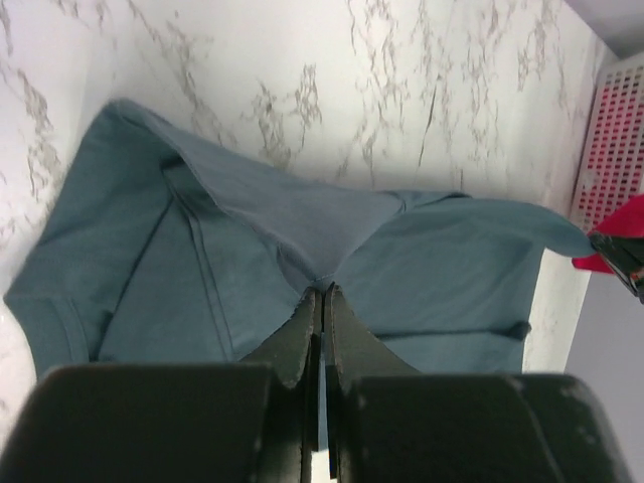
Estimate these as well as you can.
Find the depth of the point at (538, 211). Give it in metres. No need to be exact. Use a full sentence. The z-distance from the camera to the point at (538, 211) is 0.47 metres.
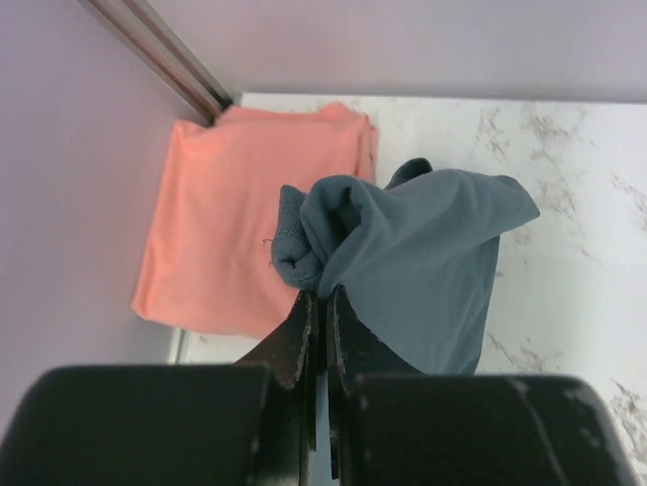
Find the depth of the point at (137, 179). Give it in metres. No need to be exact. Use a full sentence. The z-distance from the camera to the point at (137, 179) is 0.39 metres.
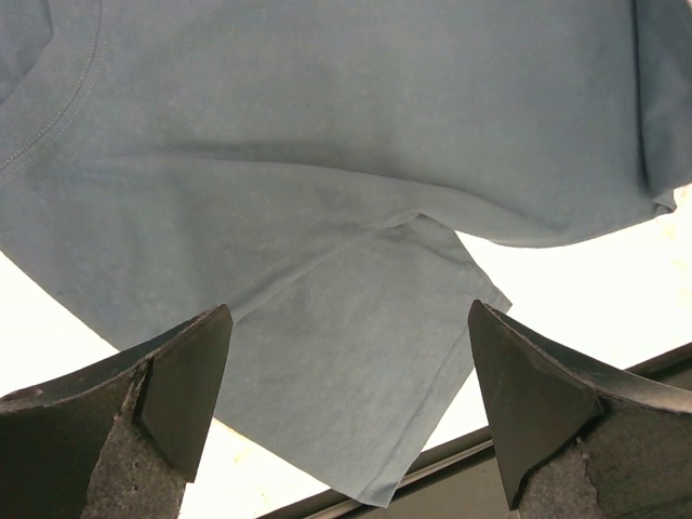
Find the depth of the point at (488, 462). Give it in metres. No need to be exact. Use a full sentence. The z-distance from the camera to the point at (488, 462) is 0.35 metres.
